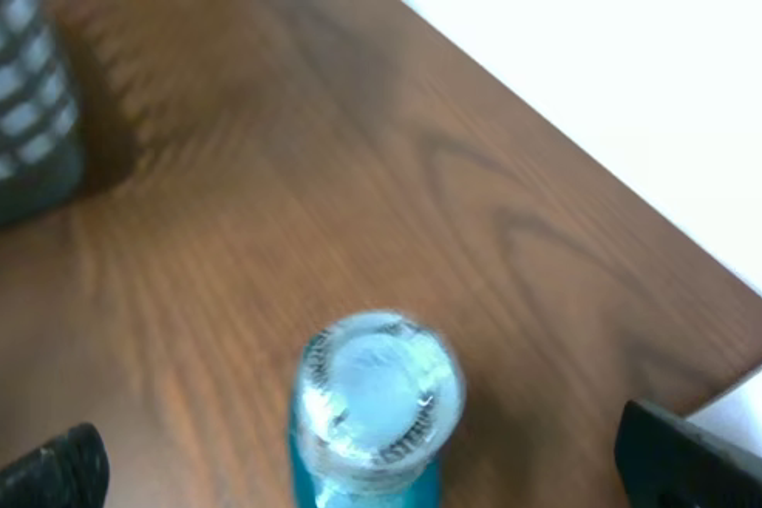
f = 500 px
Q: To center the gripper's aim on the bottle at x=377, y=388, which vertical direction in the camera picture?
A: up
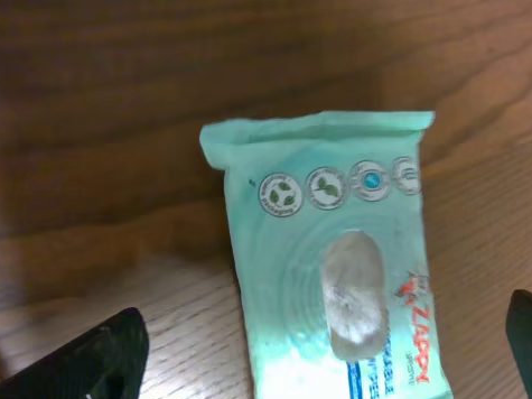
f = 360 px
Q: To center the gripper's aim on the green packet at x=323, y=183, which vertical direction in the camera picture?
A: up
